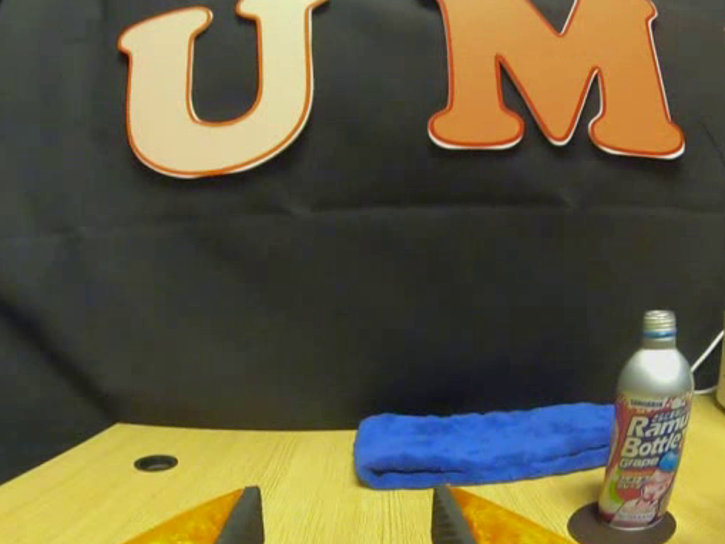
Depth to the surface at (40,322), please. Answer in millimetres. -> about 563 mm
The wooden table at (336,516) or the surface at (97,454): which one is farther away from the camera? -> the surface at (97,454)
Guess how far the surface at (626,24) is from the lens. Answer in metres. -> about 0.490 m
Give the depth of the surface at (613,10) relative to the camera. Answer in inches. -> about 19.3 in
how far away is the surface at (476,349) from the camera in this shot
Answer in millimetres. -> about 573 mm
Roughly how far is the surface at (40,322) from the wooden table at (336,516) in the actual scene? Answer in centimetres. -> about 53.8 cm
